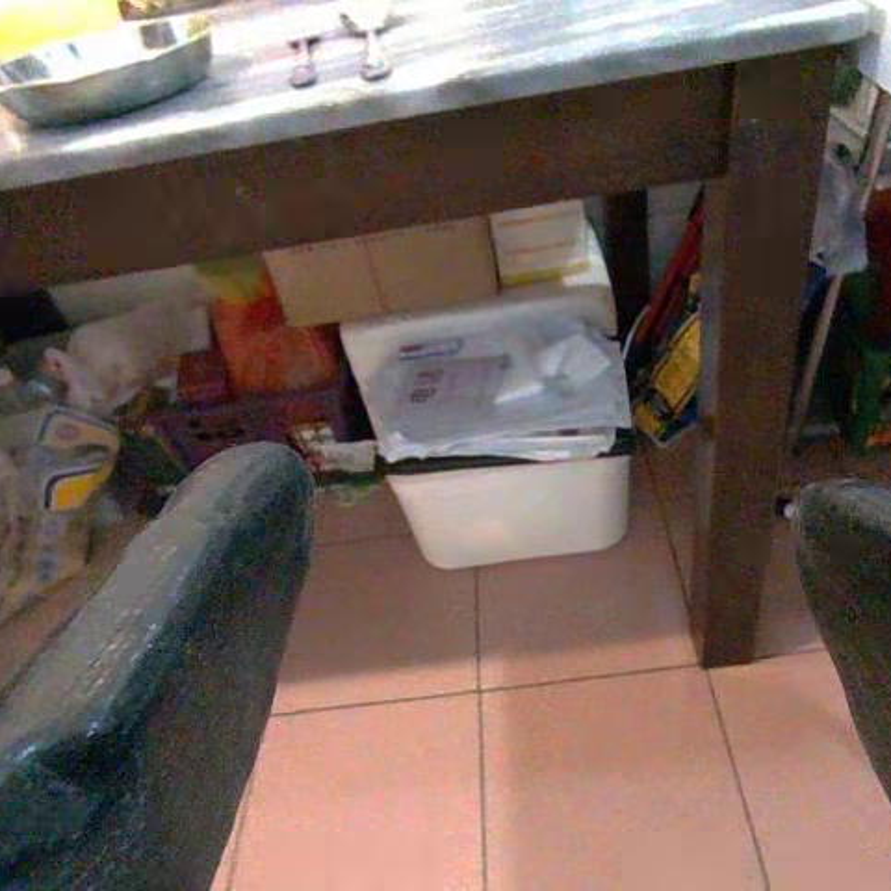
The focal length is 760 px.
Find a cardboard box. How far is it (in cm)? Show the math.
Position in the image: (422, 268)
Edge pixels: (277, 291), (492, 256)
Size in the image = √((492 - 277)² + (291 - 256)²) = 218 px
True size ≈ 29.4 cm
Depth = focal length × true size / size in the image = 760 × 29.4 / 218 = 102.5 cm
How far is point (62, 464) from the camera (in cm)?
104.6
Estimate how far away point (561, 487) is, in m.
0.95
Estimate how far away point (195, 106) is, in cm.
45.7
